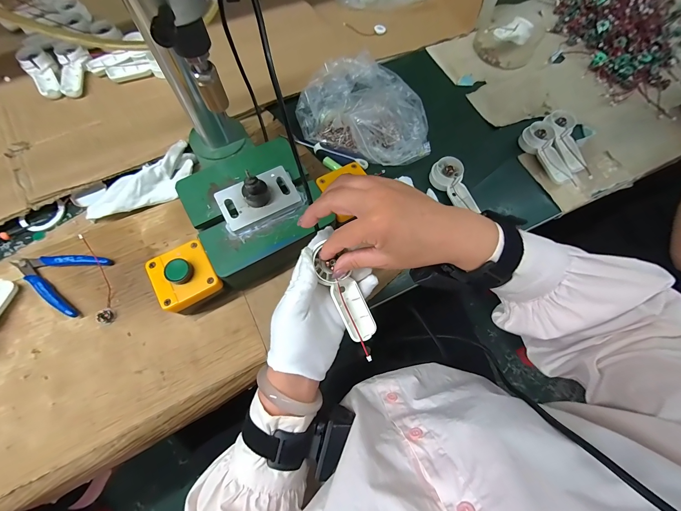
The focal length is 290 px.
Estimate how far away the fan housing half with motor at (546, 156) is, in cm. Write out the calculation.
Edge pixels: (524, 128), (572, 177)
Actual size across the view ≈ 11.1 cm
Size in pixels = √((572 − 524)² + (177 − 128)²) = 69 px
Depth = focal length × actual size ÷ size in pixels = 290 × 11.1 ÷ 69 = 46.7 cm
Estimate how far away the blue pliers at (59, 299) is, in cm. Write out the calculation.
Edge pixels: (11, 262), (114, 262)
Actual size across the view ≈ 13.5 cm
Size in pixels = 114 − 11 = 103 px
Depth = focal length × actual size ÷ size in pixels = 290 × 13.5 ÷ 103 = 38.0 cm
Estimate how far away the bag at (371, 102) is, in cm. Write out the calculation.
Edge pixels: (295, 114), (426, 114)
Actual size across the view ≈ 21.2 cm
Size in pixels = 426 − 295 = 131 px
Depth = focal length × actual size ÷ size in pixels = 290 × 21.2 ÷ 131 = 46.9 cm
